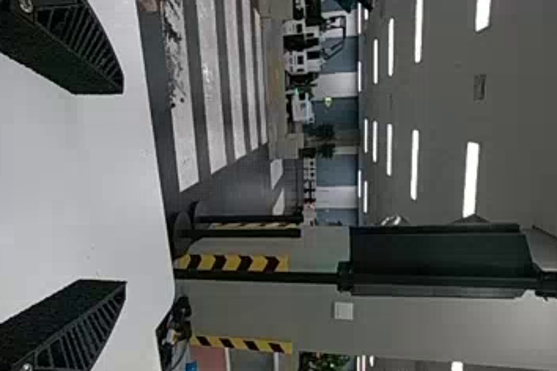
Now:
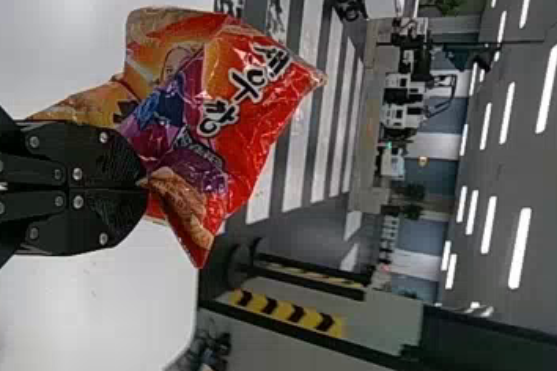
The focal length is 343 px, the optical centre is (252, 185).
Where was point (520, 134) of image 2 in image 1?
[402, 65]
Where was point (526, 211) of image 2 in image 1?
[415, 133]
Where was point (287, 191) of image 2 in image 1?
[211, 153]
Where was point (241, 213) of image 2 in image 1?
[173, 182]
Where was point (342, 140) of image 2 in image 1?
[253, 94]
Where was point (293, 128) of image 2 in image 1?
[206, 90]
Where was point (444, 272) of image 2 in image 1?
[361, 199]
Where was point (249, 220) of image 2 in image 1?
[182, 188]
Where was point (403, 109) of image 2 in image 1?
[303, 54]
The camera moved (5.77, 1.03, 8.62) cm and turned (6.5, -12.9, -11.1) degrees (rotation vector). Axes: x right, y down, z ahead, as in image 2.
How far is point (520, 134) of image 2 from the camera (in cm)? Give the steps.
Match in image 1: (402, 65)
Lens distortion: small
With the camera's turn undone = (402, 65) rotated by (-6.5, 12.9, 11.1) degrees = (519, 135)
Shift in x = 519 - 520 = -1 px, too small to triangulate
Depth by eye: about 599.1 cm
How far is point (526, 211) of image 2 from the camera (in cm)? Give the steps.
Match in image 1: (415, 133)
Lens distortion: small
With the camera's turn undone = (415, 133) rotated by (-6.5, 12.9, 11.1) degrees = (526, 212)
Shift in y = 212 - 211 = 1 px, too small to triangulate
Depth by eye: about 508.8 cm
